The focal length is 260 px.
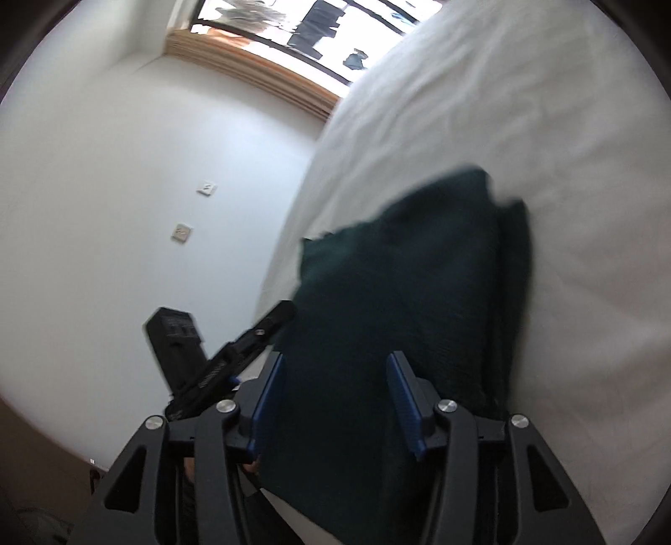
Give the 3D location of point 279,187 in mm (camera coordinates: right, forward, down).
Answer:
(-380, 1624, -690)

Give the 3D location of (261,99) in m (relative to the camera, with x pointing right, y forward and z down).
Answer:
(-0.654, 1.763, -1.683)

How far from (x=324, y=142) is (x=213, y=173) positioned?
964 mm

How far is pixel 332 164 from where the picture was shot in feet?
1.919

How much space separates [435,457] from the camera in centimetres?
6.6

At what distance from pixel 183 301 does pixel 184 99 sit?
1.622 m

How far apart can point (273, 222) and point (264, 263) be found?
0.282m

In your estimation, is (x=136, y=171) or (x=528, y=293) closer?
(x=528, y=293)

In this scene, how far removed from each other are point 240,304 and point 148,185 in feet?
3.001

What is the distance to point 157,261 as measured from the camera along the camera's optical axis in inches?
42.41

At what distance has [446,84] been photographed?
303mm

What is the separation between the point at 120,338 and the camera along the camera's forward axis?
35.17 inches

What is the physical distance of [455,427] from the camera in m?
0.068

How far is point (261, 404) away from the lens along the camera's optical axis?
0.279ft

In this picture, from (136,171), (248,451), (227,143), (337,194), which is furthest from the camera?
(227,143)

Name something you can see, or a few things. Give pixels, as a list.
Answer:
- sweater (410,285)

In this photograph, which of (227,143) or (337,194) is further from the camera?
(227,143)

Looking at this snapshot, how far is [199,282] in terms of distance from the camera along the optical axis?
118.5 cm
